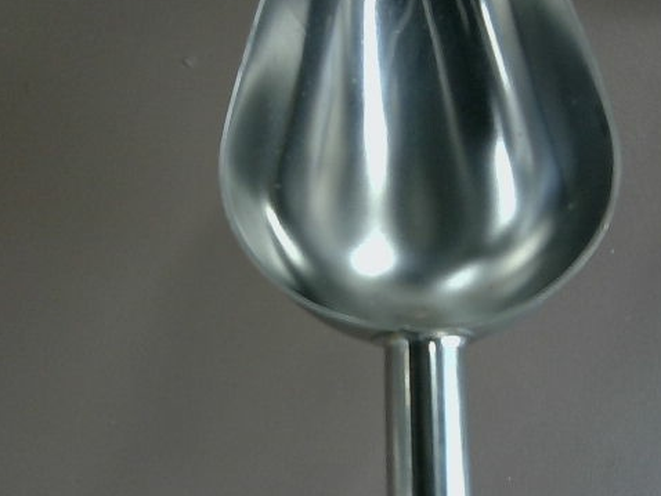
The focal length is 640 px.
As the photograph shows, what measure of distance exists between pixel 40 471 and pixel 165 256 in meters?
0.106

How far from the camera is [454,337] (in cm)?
12.0

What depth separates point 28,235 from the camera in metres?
0.307

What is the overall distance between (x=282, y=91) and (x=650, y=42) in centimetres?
22.6

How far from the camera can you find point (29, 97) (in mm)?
324

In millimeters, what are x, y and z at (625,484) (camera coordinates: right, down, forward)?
(125, 100, 259)

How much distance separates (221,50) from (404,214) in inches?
7.89

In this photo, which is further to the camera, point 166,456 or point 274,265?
point 166,456

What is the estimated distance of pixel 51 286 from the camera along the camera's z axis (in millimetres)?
300

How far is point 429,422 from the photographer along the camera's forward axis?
11.1 centimetres

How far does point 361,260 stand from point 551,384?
155 mm

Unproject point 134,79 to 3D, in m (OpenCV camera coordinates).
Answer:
(-0.095, -0.082, 0.323)

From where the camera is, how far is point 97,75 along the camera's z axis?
32.5 cm

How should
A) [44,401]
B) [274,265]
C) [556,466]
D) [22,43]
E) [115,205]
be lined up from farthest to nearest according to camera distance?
[22,43] > [115,205] > [44,401] > [556,466] > [274,265]

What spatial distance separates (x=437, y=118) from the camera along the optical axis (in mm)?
163

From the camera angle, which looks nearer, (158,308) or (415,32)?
(415,32)

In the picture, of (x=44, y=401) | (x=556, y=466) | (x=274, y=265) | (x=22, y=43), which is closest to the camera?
(x=274, y=265)

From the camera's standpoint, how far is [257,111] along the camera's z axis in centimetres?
17.1

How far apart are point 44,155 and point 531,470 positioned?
26.6 centimetres

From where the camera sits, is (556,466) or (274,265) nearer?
(274,265)

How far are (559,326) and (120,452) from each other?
19.9cm

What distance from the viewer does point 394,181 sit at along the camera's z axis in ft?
0.528

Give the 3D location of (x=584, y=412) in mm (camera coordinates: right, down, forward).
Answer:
(110, 71, 268)
